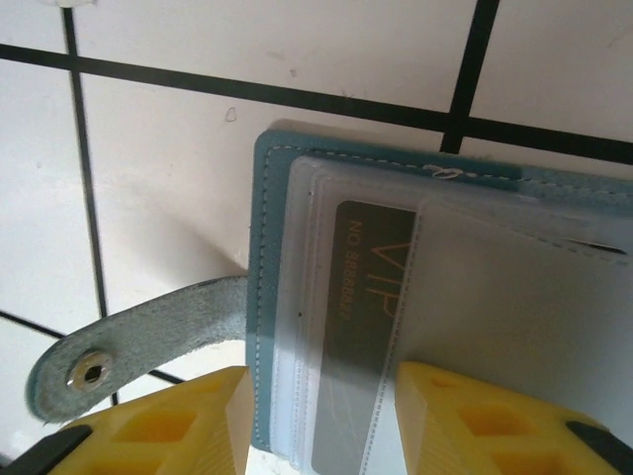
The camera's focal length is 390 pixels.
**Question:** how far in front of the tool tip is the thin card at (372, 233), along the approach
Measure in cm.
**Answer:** Approx. 0.7 centimetres.

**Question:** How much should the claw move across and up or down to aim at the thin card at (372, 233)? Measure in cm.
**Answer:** Right 1.0 centimetres and up 3.7 centimetres.

